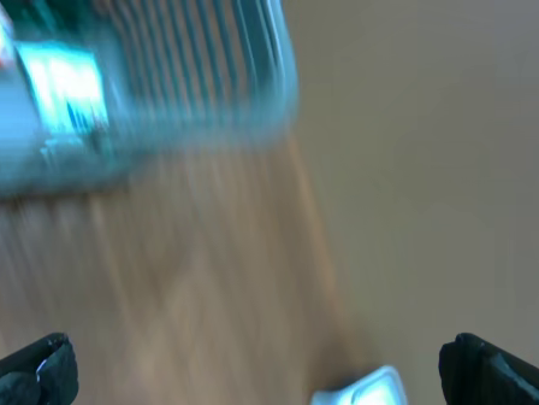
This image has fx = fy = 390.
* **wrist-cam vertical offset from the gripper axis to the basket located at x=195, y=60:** Up by 41 millimeters
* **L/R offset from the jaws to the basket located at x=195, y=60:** Left by 70 millimeters
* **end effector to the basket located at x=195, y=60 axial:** 349 millimeters
